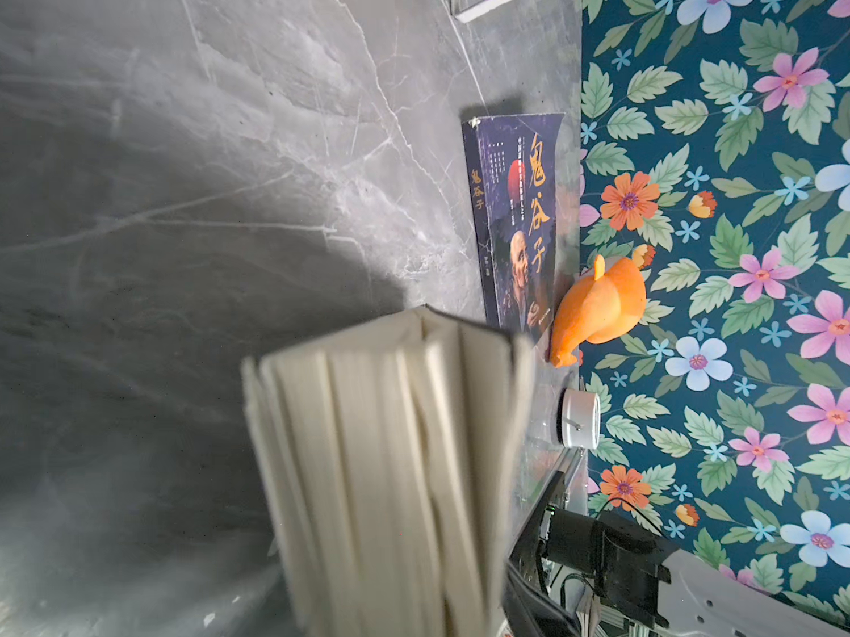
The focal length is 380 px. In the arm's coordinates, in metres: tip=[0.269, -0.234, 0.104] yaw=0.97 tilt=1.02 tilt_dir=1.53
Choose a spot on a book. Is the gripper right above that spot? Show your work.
Book: at (507, 143)
Where the gripper would land: (208, 486)
Gap right in the picture: about 0.242 m
Gap up in the picture: about 0.214 m
Picture right, in the arm's axes = (cos(yaw), sin(yaw)) = (cos(0.97), sin(0.97)) = (0.565, 0.825)
Picture up, in the arm's axes = (-sin(yaw), cos(yaw)) = (-0.825, 0.565)
Move = gap right * picture right + gap up * picture up = 0.242 * (0.565, 0.825) + 0.214 * (-0.825, 0.565) = (-0.040, 0.321) m
New position = tip + move = (0.269, -0.234) + (-0.040, 0.321) = (0.229, 0.087) m
Length of the move = sqrt((-0.040)^2 + 0.321^2) = 0.323 m
Lined up (within 0.02 m)? 0.323 >= 0.02, so no
